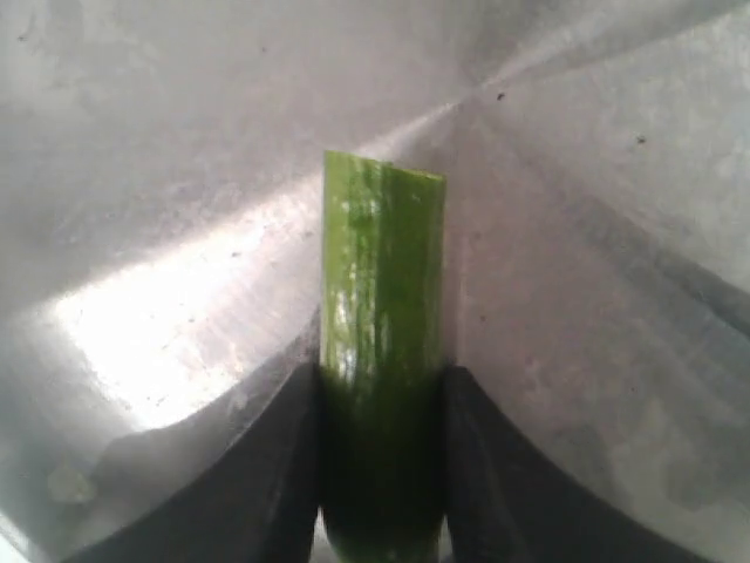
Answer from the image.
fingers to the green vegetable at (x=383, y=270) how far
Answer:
34 mm
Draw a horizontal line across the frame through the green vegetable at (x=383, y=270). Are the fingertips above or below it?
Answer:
below
